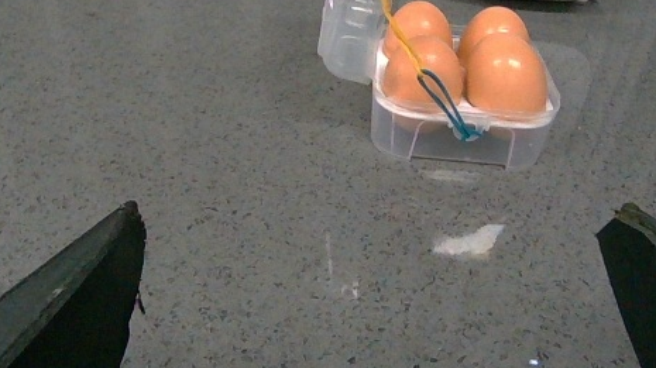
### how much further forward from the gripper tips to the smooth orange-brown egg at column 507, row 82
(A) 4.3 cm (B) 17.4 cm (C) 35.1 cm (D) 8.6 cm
(B) 17.4 cm

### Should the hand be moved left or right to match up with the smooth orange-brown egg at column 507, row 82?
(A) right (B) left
(A) right

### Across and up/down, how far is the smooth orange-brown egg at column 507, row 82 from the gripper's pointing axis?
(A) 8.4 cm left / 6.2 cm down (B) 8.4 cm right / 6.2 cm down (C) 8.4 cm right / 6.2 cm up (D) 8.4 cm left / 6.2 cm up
(B) 8.4 cm right / 6.2 cm down

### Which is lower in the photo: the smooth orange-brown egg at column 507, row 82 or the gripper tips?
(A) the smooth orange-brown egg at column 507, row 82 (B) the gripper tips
(B) the gripper tips

